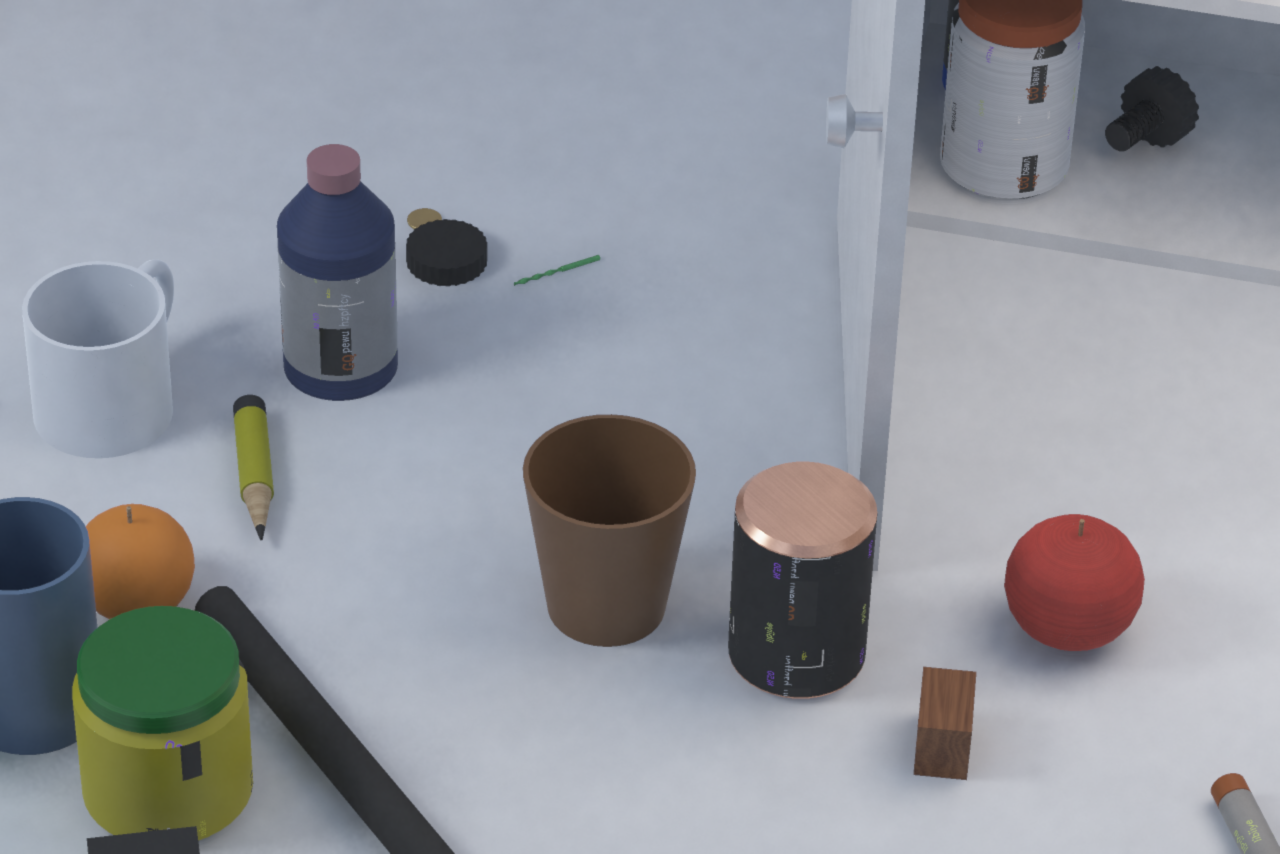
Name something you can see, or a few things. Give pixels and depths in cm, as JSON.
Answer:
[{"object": "block", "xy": [945, 723], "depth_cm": 203.1}, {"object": "mug", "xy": [100, 356], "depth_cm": 218.0}]

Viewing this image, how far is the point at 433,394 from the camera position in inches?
89.64

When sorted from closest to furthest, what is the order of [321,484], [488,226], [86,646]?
[86,646], [321,484], [488,226]

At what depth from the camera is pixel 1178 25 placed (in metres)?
2.509

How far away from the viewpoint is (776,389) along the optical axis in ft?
7.503

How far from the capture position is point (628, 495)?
7.013 feet

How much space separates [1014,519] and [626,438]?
0.238 metres

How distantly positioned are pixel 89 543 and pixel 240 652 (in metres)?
0.118

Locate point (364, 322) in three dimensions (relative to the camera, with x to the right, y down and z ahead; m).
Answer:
(-0.157, -0.059, 2.238)

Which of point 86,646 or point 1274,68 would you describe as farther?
point 1274,68

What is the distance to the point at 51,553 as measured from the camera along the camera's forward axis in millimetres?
2050

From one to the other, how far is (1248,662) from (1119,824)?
146 millimetres

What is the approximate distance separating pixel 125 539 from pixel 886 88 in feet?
1.549

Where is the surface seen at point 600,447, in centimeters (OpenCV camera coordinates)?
(-2.1, 1.1, 212.3)

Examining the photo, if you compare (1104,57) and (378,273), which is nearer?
(378,273)

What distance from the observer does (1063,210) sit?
240.3 centimetres

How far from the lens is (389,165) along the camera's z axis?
2.443 m

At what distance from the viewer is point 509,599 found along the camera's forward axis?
214.7 centimetres
